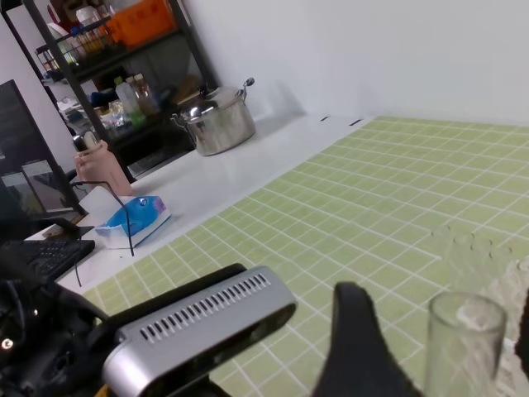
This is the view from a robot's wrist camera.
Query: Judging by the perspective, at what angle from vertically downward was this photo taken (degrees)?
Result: 68
